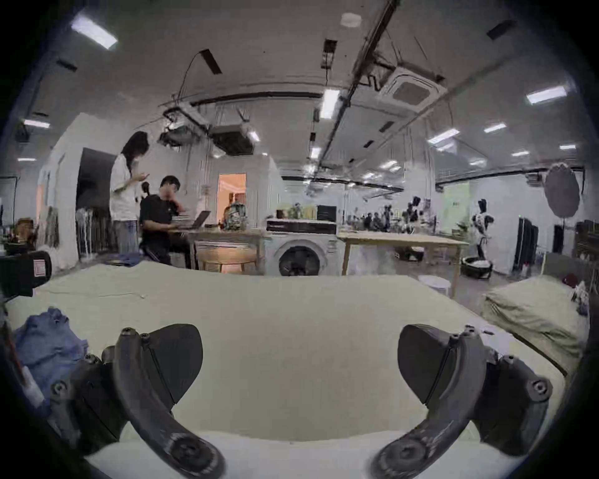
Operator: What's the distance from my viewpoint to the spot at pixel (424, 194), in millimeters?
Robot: Seen from the camera, the spot at pixel (424, 194) lies at a depth of 5334 mm.
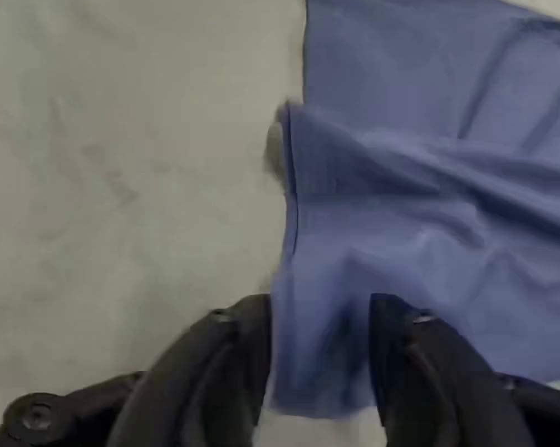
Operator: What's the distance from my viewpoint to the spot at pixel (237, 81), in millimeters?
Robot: Seen from the camera, the spot at pixel (237, 81) lies at a depth of 190 mm.
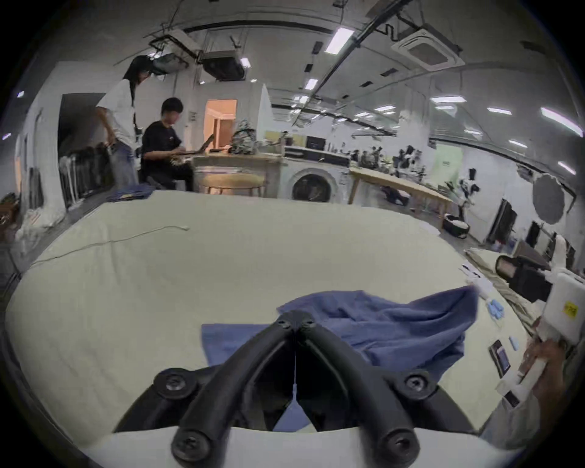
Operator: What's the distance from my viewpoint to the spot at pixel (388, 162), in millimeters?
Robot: Seen from the camera, the spot at pixel (388, 162) lies at a depth of 5658 mm.
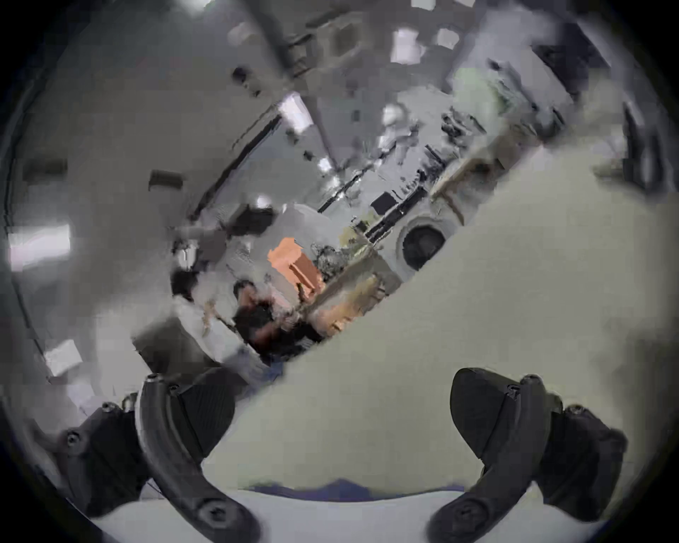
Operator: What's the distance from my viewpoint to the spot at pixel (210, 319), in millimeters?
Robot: Seen from the camera, the spot at pixel (210, 319) lies at a depth of 1334 mm.
